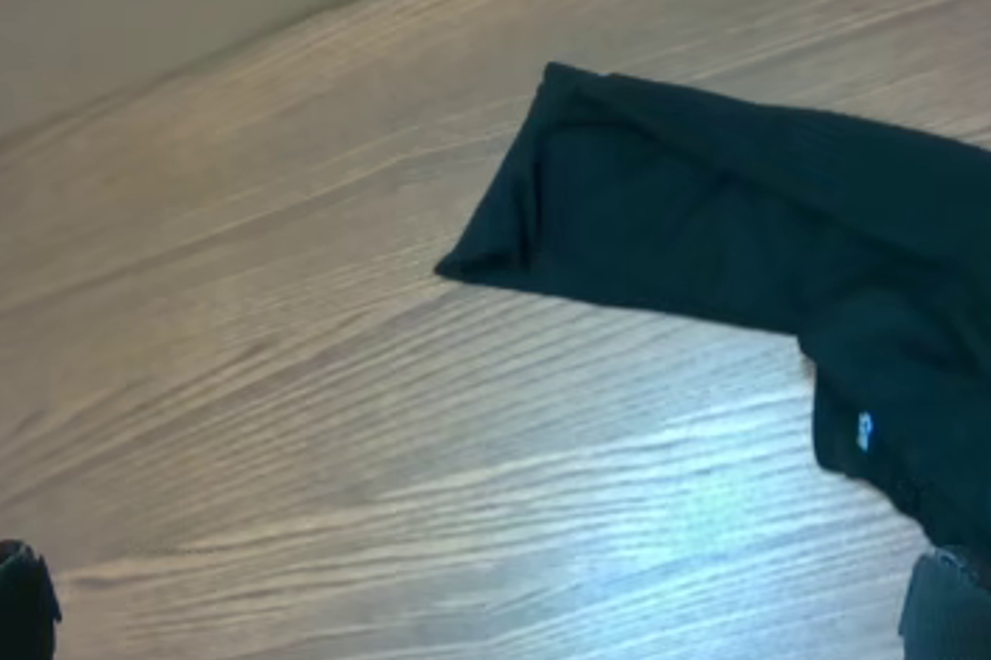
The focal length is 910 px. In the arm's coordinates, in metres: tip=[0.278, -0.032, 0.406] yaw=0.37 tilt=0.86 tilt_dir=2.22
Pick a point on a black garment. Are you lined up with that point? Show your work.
Black garment: pixel (939, 324)
Spot straight below the gripper: (721, 623)
Gap right in the image ≈ 0.119 m
Gap up in the image ≈ 0.138 m
Image right, in the arm's axes = (cos(yaw), sin(yaw)) = (cos(0.37), sin(0.37)) = (0.932, 0.362)
Image up, in the arm's axes = (-sin(yaw), cos(yaw)) = (-0.362, 0.932)
Move = gap right × image right + gap up × image up = 0.119 × (0.932, 0.362) + 0.138 × (-0.362, 0.932) = (0.061, 0.172) m
Target = tip + move = (0.278, -0.032) + (0.061, 0.172) = (0.339, 0.140) m
Length of the move = √(0.061² + 0.172²) = 0.182 m
Lined up (within 0.02 m)? 0.182 ≥ 0.02, so no
